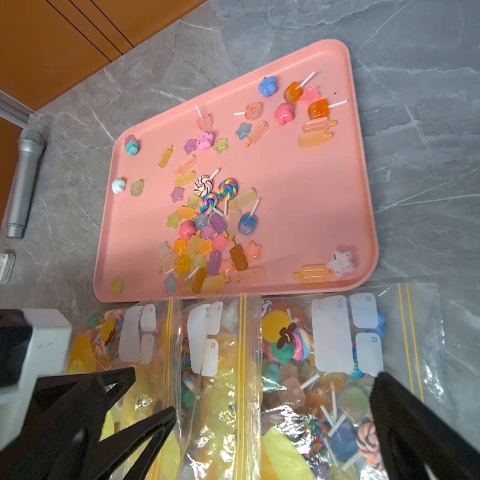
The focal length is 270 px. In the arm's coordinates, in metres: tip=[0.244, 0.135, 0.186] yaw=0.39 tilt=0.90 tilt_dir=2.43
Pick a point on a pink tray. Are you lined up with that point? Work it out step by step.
Pink tray: at (314, 214)
Going straight down, the gripper lands at: (327, 355)
Gap right in the picture: about -0.008 m
Gap up in the picture: about 0.123 m
Picture right, in the arm's axes = (cos(yaw), sin(yaw)) = (cos(0.39), sin(0.39)) = (0.925, 0.380)
Picture up, in the arm's axes = (-sin(yaw), cos(yaw)) = (-0.380, 0.925)
Move = gap right * picture right + gap up * picture up = -0.008 * (0.925, 0.380) + 0.123 * (-0.380, 0.925) = (-0.054, 0.111) m
Goal = tip + move = (0.244, 0.135) + (-0.054, 0.111) = (0.190, 0.246) m
Distance to move = sqrt((-0.054)^2 + 0.111^2) = 0.123 m
Lined up (within 0.02 m)? 0.123 >= 0.02, so no
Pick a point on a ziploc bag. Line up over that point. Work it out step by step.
Ziploc bag: at (220, 321)
Going straight down, the gripper lands at: (327, 355)
Gap right in the picture: about -0.083 m
Gap up in the picture: about 0.024 m
Picture right, in the arm's axes = (cos(yaw), sin(yaw)) = (cos(0.39), sin(0.39)) = (0.925, 0.380)
Picture up, in the arm's axes = (-sin(yaw), cos(yaw)) = (-0.380, 0.925)
Move = gap right * picture right + gap up * picture up = -0.083 * (0.925, 0.380) + 0.024 * (-0.380, 0.925) = (-0.086, -0.009) m
Goal = tip + move = (0.244, 0.135) + (-0.086, -0.009) = (0.158, 0.126) m
Distance to move = sqrt((-0.086)^2 + (-0.009)^2) = 0.086 m
Lined up before the move (within 0.02 m)? 0.086 >= 0.02, so no
